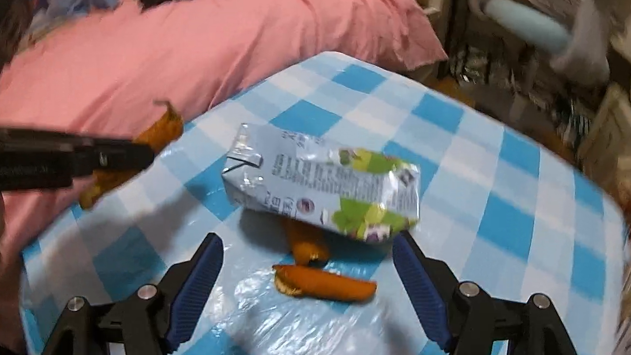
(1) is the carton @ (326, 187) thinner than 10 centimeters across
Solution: Yes
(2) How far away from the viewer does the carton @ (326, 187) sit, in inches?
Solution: 7.0 inches
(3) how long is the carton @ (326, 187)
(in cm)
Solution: 13.2 centimeters
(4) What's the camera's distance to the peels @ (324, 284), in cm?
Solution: 15.7 centimeters
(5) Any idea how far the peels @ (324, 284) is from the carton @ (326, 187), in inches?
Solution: 2.5 inches
